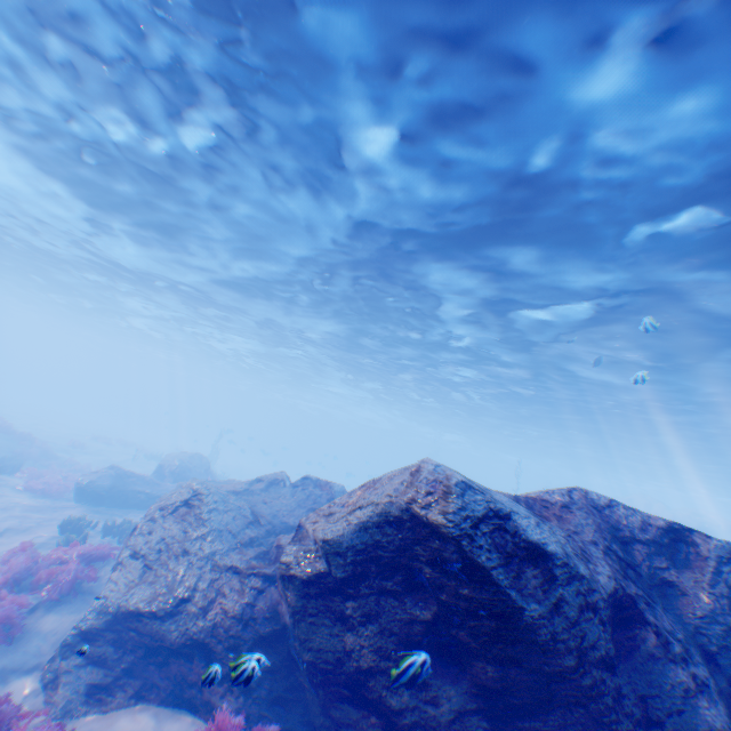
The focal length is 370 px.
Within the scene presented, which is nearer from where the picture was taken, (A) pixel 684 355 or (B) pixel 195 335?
(A) pixel 684 355

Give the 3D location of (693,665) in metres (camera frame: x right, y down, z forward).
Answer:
(3.68, 3.36, 4.10)

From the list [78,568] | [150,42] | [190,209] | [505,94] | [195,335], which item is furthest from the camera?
[195,335]

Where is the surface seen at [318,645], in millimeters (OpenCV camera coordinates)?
(-668, 3953, 5152)

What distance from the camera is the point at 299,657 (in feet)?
18.2

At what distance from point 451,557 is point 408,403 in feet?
125

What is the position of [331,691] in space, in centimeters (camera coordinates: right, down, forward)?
(-47, 453, 508)

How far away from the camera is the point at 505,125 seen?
26.0 feet

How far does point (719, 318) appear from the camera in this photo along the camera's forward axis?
1215 centimetres

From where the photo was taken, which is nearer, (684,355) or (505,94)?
(505,94)

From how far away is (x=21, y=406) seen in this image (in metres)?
46.8

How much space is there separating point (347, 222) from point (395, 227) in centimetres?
173

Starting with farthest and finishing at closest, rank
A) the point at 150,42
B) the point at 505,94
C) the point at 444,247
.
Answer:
the point at 444,247
the point at 150,42
the point at 505,94

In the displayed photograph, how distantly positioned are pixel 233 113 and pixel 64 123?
22.4 ft

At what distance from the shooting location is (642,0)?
5523 millimetres

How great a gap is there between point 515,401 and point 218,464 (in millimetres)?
38451

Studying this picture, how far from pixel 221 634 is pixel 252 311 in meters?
21.4

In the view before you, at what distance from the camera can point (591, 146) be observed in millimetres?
7859

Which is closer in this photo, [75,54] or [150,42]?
[150,42]

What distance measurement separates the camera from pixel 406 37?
6.85 metres

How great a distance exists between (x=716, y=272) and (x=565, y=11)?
8526mm

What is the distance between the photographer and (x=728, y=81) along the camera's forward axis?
243 inches

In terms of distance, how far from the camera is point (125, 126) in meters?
11.2
